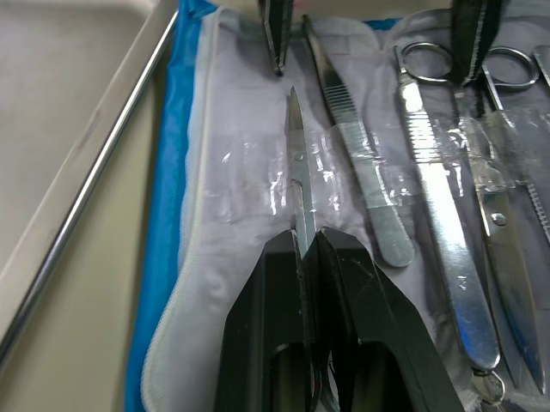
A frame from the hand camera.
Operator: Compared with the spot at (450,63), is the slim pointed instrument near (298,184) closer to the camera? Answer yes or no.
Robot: Yes
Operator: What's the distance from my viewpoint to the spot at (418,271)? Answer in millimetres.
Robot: Approximately 103 mm.
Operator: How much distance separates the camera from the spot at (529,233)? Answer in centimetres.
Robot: Roughly 10.7 cm from the viewpoint.
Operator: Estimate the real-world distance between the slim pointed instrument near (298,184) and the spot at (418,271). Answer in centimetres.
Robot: approx 4.7 cm
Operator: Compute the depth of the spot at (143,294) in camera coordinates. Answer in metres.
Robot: It's 0.100 m away.
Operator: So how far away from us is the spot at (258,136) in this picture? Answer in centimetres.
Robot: The spot at (258,136) sits about 12.8 cm away.
